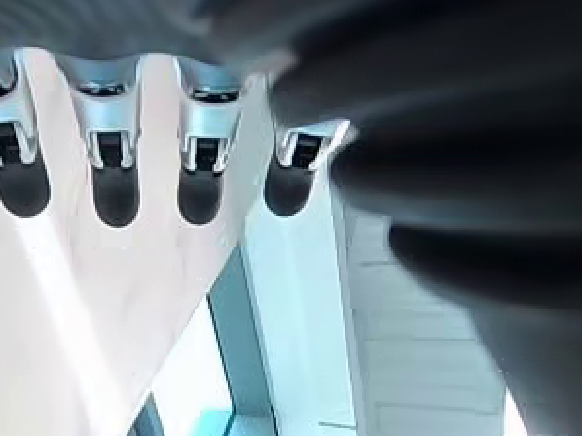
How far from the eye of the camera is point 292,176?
20.7 cm

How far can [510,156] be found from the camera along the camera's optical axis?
0.207 ft

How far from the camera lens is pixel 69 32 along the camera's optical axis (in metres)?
0.086

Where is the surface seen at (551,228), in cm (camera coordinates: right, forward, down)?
(2.7, 6.5, 0.1)

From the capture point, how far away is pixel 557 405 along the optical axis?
3.06 inches

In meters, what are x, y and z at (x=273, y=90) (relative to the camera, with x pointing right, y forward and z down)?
(-0.003, 0.087, -0.019)

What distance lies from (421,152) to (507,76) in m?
0.012

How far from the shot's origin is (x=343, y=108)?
0.242ft

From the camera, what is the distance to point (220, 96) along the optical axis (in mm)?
161

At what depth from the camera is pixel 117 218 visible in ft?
0.766

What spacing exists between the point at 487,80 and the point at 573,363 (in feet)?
0.115

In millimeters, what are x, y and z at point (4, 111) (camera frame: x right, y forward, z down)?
(-69, 135, -26)

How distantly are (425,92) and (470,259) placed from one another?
21mm

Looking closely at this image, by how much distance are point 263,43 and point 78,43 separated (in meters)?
0.034

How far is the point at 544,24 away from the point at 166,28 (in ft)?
0.168

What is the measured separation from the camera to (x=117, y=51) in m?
0.095

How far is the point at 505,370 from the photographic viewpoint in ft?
0.271
